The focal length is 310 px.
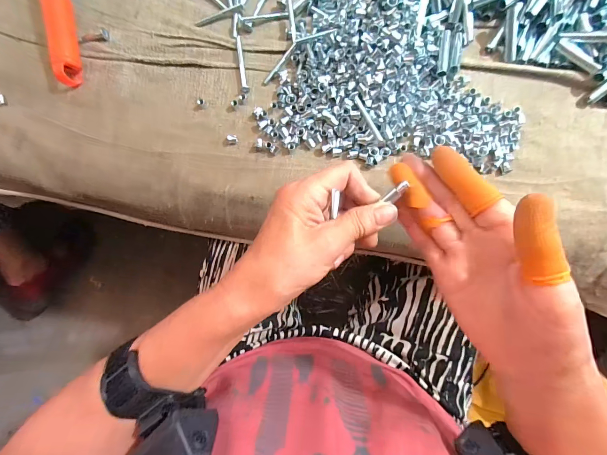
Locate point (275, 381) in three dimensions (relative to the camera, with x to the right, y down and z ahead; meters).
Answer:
(-0.029, 0.155, 0.308)

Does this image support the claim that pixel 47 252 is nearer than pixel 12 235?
No

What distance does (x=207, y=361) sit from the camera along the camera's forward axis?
225 mm

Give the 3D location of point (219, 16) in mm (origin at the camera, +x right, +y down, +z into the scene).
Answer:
(-92, -228, 333)

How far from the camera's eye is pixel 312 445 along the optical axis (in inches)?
9.12

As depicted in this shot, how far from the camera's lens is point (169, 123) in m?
0.332

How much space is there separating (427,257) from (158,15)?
376 mm

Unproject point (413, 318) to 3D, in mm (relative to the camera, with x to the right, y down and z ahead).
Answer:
(142, 117, 399)

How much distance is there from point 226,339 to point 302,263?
82 millimetres

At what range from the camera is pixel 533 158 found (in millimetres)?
305

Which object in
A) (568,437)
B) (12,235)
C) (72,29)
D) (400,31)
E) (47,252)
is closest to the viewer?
(568,437)

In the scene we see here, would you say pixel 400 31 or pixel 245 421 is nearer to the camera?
pixel 245 421

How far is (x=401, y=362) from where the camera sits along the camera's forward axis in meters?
0.388

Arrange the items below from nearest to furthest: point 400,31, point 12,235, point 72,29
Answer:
point 400,31 → point 72,29 → point 12,235

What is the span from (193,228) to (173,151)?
0.290 feet

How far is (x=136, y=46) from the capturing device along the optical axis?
332 mm

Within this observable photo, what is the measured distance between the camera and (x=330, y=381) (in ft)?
1.016

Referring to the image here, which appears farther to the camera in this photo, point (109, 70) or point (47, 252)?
point (47, 252)

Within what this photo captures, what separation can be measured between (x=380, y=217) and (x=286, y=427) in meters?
0.185

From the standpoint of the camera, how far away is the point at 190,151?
0.328 m

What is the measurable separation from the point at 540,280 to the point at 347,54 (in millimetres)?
248

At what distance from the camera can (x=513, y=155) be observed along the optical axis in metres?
0.300

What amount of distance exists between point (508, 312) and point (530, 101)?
22.9 centimetres
